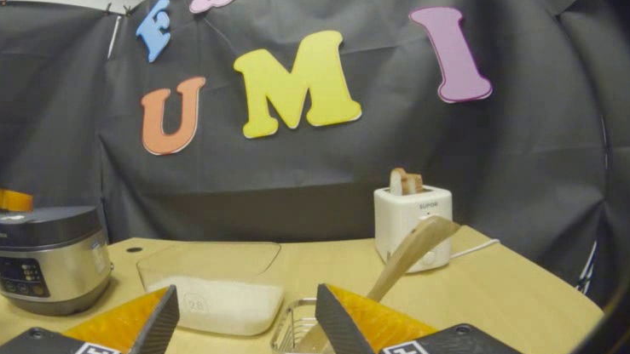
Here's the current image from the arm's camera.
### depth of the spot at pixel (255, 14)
Approximately 77.6 cm

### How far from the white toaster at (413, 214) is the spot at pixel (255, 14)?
Approximately 82.1 cm

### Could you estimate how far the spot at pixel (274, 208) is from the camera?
Approximately 78.4 cm

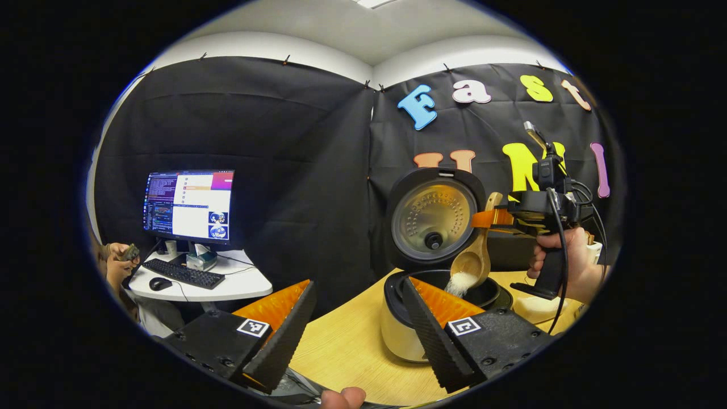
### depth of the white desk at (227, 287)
Approximately 32.2 cm

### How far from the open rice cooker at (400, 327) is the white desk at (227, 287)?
Approximately 42.6 cm

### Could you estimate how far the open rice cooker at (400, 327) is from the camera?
Approximately 17.5 cm

